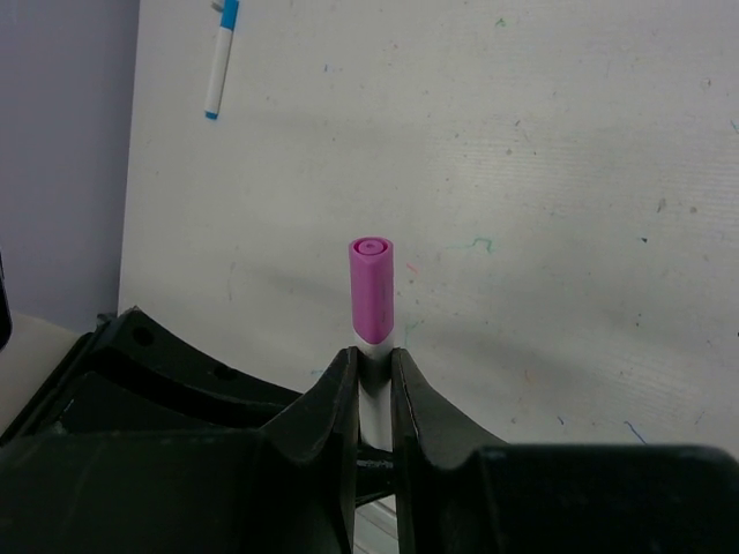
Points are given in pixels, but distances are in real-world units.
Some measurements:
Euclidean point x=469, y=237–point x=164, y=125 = 436 mm.
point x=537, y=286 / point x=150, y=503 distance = 285 mm.
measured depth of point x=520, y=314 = 298 mm.
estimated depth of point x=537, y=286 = 290 mm.
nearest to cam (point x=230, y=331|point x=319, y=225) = Point x=319, y=225.
